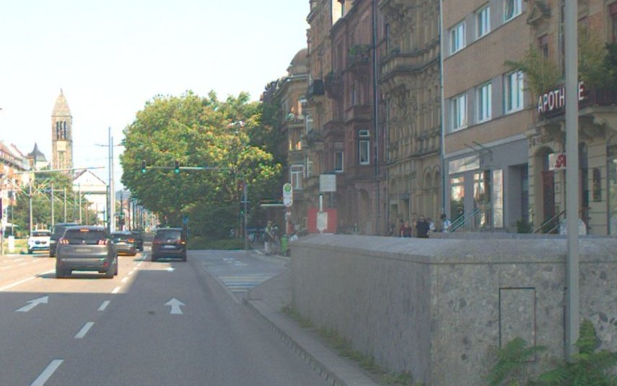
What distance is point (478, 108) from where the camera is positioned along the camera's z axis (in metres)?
51.5

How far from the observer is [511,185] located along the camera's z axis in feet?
153

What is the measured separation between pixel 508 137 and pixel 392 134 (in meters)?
23.5

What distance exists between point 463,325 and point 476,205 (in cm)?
4189

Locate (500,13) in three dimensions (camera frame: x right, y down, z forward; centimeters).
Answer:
(760, -679, 4734)

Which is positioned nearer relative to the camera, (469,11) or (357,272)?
(357,272)

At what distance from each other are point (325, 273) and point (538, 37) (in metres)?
27.1

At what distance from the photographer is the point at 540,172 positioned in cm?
4279

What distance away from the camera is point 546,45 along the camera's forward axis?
41.2 m

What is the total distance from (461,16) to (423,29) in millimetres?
8612

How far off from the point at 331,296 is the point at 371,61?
58.5 metres

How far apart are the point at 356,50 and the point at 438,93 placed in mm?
17527

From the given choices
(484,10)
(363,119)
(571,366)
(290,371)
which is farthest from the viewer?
(363,119)

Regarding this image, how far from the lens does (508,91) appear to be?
1862 inches

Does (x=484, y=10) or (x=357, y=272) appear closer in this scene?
(x=357, y=272)

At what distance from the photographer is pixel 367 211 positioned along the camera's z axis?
77.0 m

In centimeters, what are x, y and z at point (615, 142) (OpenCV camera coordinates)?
(907, -142, 3548)

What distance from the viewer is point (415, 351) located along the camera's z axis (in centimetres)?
1105

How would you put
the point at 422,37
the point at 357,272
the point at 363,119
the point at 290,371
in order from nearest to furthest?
the point at 290,371 → the point at 357,272 → the point at 422,37 → the point at 363,119

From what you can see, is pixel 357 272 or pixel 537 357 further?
pixel 357 272

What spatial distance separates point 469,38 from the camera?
5186 cm

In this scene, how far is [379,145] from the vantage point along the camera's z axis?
2872 inches

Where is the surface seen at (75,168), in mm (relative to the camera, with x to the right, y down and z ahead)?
(-15800, -1583, 78146)
